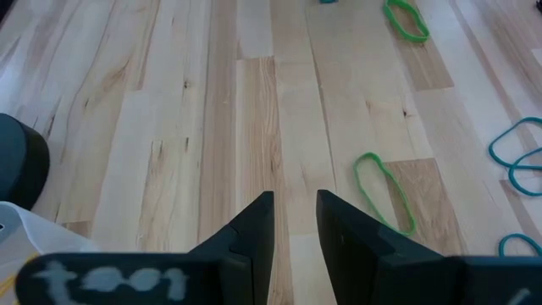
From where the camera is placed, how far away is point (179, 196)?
0.815 ft

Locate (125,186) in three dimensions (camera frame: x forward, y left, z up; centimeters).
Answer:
(25.8, 13.9, -3.0)

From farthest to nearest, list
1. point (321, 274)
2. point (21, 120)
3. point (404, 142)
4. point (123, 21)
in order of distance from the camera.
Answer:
1. point (123, 21)
2. point (21, 120)
3. point (404, 142)
4. point (321, 274)

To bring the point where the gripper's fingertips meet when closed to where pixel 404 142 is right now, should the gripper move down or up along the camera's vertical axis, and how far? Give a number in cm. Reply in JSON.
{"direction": "up", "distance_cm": 3.0}

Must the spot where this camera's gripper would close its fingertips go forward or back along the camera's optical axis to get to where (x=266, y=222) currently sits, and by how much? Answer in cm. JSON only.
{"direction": "back", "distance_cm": 3.1}

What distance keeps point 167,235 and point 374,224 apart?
203 millimetres

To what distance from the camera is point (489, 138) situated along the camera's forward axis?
0.241 m

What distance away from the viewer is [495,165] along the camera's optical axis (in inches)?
9.04

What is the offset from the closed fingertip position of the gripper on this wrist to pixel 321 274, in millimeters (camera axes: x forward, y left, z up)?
(97, -27, -71)

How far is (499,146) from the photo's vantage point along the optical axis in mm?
237

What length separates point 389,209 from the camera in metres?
0.223

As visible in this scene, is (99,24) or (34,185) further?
(99,24)

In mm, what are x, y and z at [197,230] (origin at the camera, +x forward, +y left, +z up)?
(232, 64, -63)

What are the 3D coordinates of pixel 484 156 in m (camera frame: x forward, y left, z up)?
(0.234, -0.183, -0.001)

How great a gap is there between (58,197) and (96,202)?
0.041m

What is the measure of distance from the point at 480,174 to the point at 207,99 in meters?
0.266

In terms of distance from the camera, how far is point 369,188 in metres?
0.233

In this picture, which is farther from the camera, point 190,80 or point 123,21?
point 123,21

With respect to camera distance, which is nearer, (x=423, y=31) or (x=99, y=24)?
(x=423, y=31)

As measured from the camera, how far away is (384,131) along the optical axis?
0.838ft

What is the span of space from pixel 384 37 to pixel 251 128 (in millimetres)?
187

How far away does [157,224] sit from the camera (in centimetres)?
23.8

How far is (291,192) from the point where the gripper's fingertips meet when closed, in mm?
130

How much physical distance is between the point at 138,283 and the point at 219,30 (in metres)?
0.359

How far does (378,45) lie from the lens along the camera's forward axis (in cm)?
30.5

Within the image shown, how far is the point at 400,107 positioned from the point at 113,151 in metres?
0.291

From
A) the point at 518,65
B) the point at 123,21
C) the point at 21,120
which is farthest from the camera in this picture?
the point at 123,21
